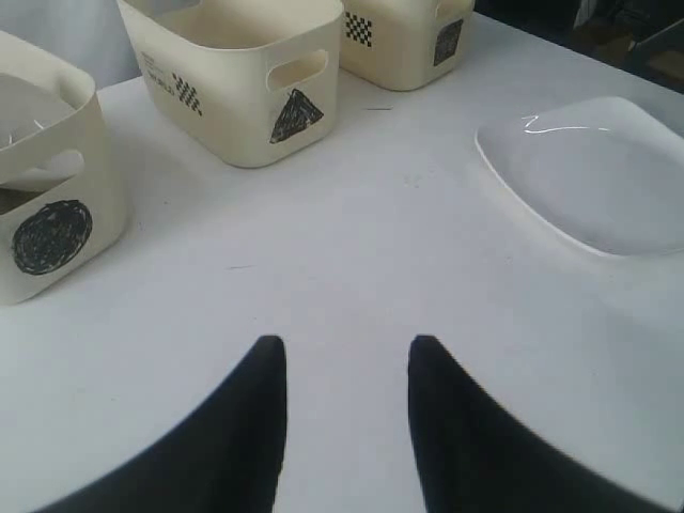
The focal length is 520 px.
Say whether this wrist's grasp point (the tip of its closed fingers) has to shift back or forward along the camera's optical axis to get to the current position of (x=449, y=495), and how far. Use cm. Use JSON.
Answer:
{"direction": "back", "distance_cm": 2.1}

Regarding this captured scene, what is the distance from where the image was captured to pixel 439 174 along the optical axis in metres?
0.580

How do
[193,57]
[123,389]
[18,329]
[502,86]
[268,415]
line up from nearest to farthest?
[268,415]
[123,389]
[18,329]
[193,57]
[502,86]

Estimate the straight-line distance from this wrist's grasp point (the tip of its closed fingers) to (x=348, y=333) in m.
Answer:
0.309

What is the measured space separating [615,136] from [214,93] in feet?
1.517

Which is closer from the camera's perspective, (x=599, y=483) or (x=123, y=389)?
(x=599, y=483)

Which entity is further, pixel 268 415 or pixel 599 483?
pixel 268 415

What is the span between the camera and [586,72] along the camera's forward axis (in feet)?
2.490

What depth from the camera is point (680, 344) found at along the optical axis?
1.374ft

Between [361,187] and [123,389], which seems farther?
[361,187]

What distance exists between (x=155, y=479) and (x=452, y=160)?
1.858 ft

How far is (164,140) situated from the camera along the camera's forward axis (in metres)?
0.624

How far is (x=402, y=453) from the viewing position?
355 mm

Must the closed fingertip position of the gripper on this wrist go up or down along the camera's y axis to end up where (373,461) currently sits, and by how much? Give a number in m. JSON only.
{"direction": "down", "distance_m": 0.120}

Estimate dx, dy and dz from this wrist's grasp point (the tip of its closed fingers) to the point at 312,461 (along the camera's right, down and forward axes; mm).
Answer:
(-20, 120, 231)

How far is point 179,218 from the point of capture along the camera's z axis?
1.720 ft

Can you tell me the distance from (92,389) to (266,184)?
0.264m

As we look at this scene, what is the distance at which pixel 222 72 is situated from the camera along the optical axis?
49.1cm

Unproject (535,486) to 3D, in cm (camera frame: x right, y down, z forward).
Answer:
(2.3, 3.0, 6.3)

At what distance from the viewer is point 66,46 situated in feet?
2.314

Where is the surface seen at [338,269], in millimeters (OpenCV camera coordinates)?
(-2, 34, 476)

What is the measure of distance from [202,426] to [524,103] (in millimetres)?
698

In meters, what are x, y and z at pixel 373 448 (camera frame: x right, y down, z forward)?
(0.022, 0.146, 0.358)

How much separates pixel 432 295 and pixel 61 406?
296mm

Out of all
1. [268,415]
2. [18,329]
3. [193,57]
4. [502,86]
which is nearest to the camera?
[268,415]

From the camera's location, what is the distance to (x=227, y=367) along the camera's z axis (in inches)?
3.90

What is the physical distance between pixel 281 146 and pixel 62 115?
0.213 m
